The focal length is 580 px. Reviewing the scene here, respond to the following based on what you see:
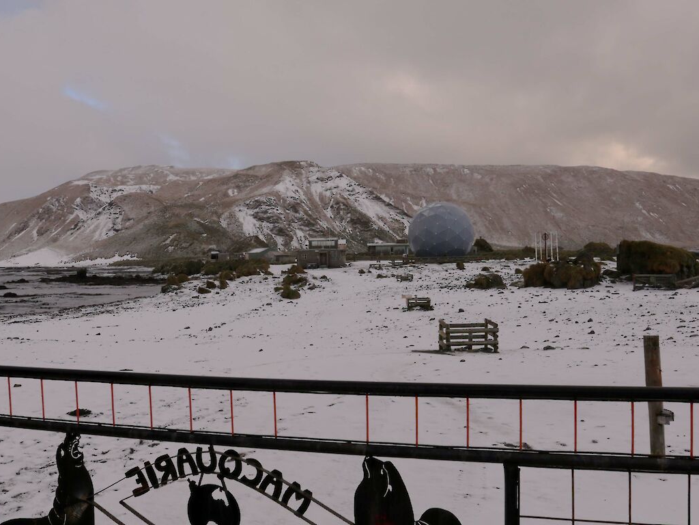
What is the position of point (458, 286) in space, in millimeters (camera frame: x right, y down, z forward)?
(5658, 1236, 30486)

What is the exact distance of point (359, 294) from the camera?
2936cm

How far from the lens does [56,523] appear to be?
3.24m

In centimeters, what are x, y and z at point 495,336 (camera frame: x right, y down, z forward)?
(342, 175, 1378)

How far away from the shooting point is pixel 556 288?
27.4 metres

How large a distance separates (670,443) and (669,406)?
1725 mm

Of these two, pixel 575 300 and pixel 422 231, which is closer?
pixel 575 300

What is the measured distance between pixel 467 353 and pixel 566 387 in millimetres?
11085

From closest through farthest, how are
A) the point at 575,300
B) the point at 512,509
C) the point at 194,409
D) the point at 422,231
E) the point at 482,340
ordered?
the point at 512,509
the point at 194,409
the point at 482,340
the point at 575,300
the point at 422,231

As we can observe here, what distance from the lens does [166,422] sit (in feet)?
26.9

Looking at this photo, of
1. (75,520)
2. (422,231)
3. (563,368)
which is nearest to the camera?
(75,520)

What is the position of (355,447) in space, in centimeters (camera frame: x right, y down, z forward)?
(3, 84, 266)

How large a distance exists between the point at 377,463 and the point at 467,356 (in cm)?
1062

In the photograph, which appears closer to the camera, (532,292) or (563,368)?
(563,368)

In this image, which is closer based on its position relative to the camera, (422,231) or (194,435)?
(194,435)

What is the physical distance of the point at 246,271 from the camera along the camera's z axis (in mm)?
44338

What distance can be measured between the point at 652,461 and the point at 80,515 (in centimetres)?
294

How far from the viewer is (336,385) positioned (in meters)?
2.79

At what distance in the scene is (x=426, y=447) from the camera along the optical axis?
8.50 ft

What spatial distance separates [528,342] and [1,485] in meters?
12.4

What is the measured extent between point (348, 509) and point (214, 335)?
46.0 ft

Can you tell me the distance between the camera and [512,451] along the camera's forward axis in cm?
261

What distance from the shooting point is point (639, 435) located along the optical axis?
757 cm
